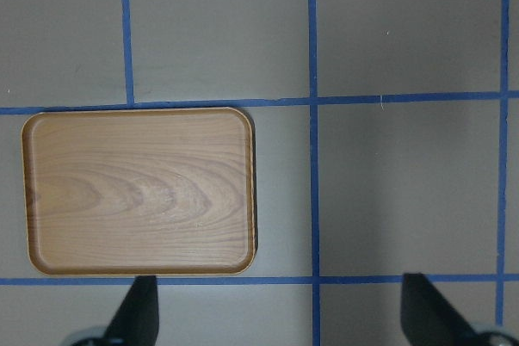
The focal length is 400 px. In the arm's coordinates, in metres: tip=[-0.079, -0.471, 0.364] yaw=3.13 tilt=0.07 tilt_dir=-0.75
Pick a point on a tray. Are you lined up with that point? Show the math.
Tray: pixel (135, 191)
Where the gripper would land: (271, 168)
Error right in the picture ≈ -0.183 m
Error up in the picture ≈ -0.030 m
Picture right, in the arm's axes = (cos(yaw), sin(yaw)) = (cos(3.13), sin(3.13)) = (-1.000, 0.012)
Picture up, in the arm's axes = (-sin(yaw), cos(yaw)) = (-0.012, -1.000)
Move = error right × picture right + error up × picture up = -0.183 × (-1.000, 0.012) + (-0.030) × (-0.012, -1.000) = (0.183, 0.028) m
New position = tip + move = (-0.079, -0.471) + (0.183, 0.028) = (0.104, -0.443) m
Distance to move = √(0.183² + 0.028²) = 0.185 m
Lined up (within 0.02 m)? 0.185 ≥ 0.02, so no
